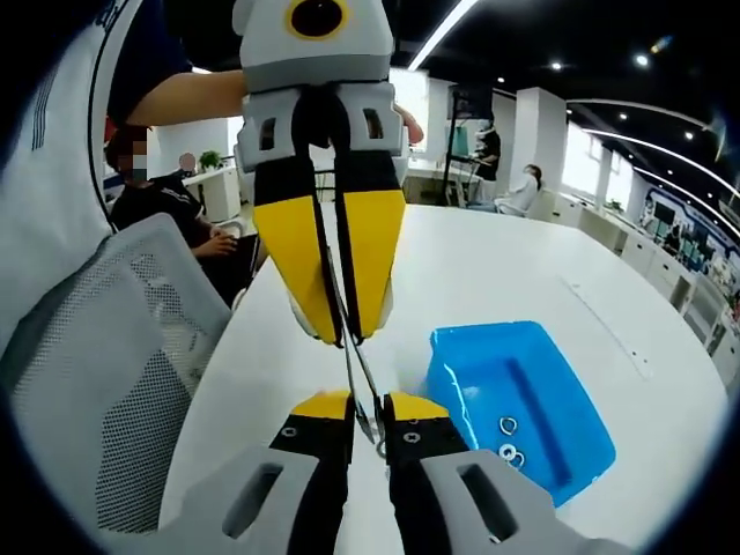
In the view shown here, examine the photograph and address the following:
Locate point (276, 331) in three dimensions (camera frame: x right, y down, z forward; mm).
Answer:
(-108, 55, 258)

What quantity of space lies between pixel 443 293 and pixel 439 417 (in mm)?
270

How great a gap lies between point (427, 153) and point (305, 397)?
429.6 cm

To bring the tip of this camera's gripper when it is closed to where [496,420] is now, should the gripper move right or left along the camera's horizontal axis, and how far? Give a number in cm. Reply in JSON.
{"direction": "right", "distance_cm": 10.5}

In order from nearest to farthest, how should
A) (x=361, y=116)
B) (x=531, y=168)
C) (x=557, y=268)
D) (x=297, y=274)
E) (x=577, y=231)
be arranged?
1. (x=297, y=274)
2. (x=361, y=116)
3. (x=557, y=268)
4. (x=577, y=231)
5. (x=531, y=168)

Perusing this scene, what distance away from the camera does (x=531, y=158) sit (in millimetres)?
3026

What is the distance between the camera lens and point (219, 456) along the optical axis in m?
0.127

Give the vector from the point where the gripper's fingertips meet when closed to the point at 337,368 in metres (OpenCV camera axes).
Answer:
(-0.038, 0.020, 0.096)

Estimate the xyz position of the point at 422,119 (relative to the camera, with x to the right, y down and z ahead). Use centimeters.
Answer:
(85.6, -277.4, 342.5)

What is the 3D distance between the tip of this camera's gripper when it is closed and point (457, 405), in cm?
6.0

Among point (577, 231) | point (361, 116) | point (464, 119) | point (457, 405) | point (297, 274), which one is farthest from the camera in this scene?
point (464, 119)

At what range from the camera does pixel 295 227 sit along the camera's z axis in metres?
0.074

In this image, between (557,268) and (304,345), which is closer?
(304,345)

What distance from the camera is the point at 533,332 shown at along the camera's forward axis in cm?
20.3

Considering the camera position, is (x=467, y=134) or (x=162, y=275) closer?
(x=162, y=275)

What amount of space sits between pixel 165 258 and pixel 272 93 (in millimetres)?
222

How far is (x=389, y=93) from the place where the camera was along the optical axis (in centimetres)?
10.0

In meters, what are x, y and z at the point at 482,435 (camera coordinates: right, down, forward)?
(0.091, 0.126, 0.158)

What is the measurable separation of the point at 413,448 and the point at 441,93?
4672 millimetres

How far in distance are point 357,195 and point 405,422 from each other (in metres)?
0.082

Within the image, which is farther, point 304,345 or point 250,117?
point 304,345

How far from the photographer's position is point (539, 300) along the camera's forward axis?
0.331 meters

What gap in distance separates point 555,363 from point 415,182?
2.455 metres

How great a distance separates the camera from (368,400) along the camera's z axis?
192 mm

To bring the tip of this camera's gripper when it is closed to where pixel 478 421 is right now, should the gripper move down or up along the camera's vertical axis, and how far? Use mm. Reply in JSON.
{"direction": "down", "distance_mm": 56}

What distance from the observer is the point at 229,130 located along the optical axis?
339.2 cm

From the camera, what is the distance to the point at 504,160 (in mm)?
3632
